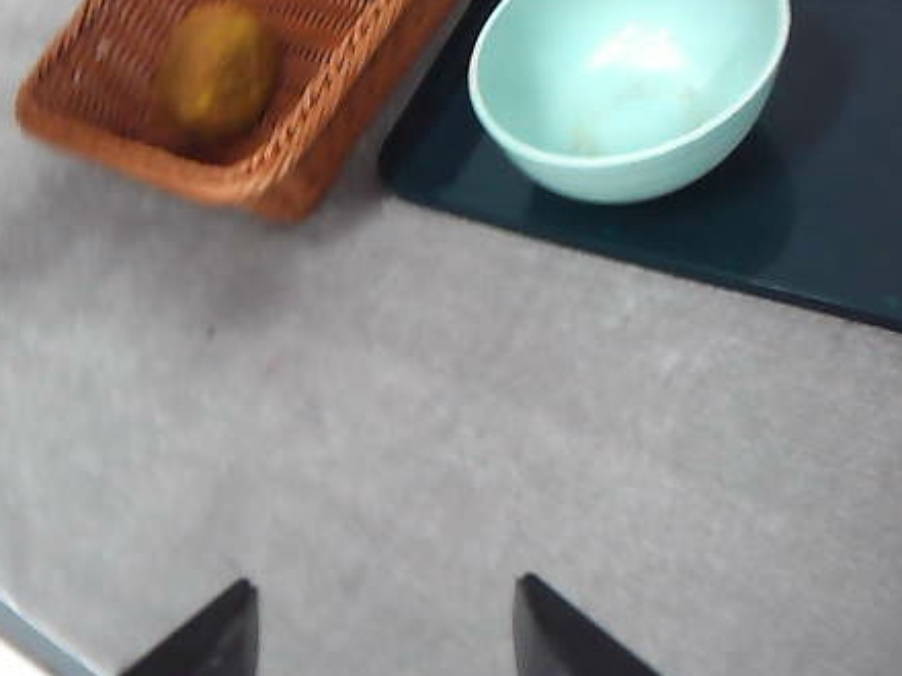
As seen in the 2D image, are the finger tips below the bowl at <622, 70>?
Yes.
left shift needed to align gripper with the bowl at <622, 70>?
No.
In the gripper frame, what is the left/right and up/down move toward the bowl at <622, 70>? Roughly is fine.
Right: 11 cm, up: 5 cm.
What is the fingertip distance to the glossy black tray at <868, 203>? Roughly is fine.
31 cm.
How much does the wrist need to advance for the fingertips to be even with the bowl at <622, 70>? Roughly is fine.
34 cm.
